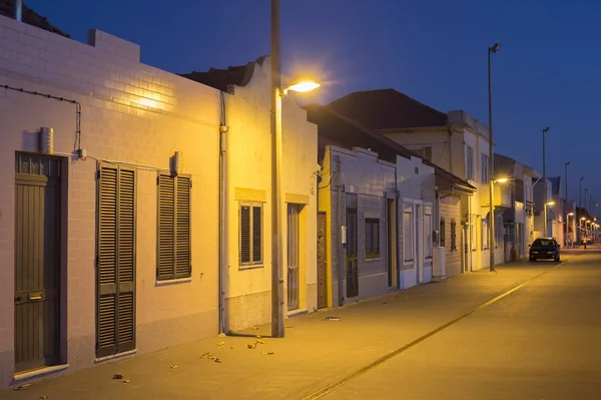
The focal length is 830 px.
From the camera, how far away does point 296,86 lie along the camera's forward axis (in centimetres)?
1465

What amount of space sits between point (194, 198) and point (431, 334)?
5.22m

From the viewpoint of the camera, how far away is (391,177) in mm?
26953

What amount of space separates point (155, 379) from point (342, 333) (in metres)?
5.73

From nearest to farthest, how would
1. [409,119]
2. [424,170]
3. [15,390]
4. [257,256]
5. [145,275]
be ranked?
[15,390] → [145,275] → [257,256] → [424,170] → [409,119]

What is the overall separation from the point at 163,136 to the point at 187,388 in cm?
470

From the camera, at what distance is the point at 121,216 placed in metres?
12.4

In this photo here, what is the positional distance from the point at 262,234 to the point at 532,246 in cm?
4140

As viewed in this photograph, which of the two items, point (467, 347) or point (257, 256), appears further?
point (257, 256)

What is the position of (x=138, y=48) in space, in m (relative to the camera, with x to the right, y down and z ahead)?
(-2.53, -2.36, 13.02)

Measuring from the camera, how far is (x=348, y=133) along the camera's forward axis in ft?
104

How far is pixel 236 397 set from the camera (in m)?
9.83

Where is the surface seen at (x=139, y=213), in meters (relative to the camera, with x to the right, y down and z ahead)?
(-2.47, 0.20, 12.81)

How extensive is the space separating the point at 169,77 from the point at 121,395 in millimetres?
5849

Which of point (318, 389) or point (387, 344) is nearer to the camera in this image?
point (318, 389)

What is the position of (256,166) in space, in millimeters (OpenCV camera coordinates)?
(-874, -663, 16719)

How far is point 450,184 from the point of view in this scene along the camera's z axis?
34750 millimetres

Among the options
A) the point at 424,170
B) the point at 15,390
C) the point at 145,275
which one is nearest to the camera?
the point at 15,390

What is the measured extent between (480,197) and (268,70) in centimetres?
3062

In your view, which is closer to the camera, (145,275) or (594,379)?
(594,379)

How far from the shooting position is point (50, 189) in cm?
1103

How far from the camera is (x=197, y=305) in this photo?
47.1ft

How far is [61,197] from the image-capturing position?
36.6 feet
